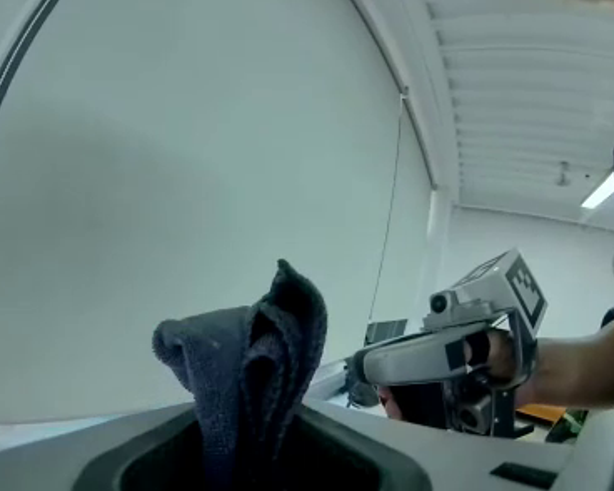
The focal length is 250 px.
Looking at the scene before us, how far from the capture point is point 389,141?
159.8 centimetres

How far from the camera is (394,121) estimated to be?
1.691 m

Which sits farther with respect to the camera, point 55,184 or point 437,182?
point 437,182

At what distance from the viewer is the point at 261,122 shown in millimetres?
663

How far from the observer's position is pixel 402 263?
6.840 feet

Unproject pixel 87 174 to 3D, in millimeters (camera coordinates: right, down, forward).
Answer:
(-361, -135, 322)

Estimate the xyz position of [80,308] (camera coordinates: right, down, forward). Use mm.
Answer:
(-386, 103, 315)

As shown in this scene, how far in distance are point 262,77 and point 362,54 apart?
930 millimetres

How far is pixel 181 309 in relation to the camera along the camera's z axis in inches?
19.29

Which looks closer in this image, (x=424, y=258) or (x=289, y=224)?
(x=289, y=224)

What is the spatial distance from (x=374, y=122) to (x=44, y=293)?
155.5cm

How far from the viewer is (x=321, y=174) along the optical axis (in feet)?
3.054

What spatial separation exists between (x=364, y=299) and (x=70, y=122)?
1.435m

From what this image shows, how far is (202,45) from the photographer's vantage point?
1.599ft

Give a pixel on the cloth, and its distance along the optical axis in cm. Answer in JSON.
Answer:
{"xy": [249, 373], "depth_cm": 8.0}

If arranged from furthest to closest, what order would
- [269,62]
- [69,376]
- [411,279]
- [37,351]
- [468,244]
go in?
1. [468,244]
2. [411,279]
3. [269,62]
4. [69,376]
5. [37,351]

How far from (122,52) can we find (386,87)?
5.336 feet

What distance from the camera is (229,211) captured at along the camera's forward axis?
591 mm
